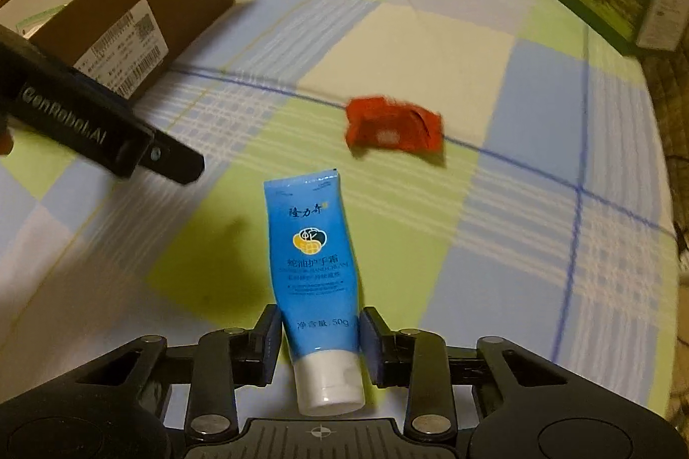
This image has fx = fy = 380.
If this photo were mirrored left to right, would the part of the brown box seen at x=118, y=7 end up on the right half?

yes

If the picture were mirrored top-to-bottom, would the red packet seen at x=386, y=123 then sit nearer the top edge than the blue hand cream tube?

no

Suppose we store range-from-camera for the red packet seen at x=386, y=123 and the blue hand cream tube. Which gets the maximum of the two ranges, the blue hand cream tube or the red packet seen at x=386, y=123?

the red packet

